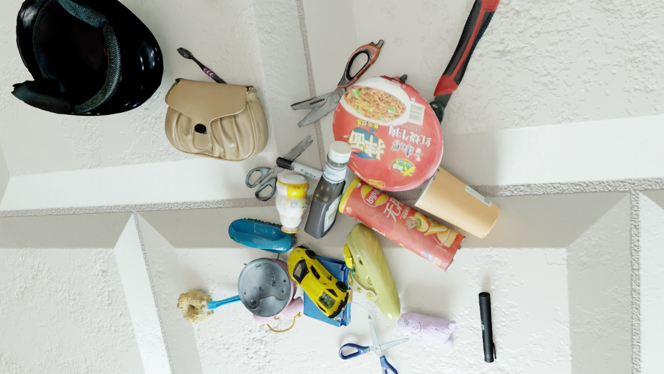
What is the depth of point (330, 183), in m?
0.814
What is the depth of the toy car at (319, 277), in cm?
90.6
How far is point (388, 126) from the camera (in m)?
0.751
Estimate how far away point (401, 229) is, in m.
0.794
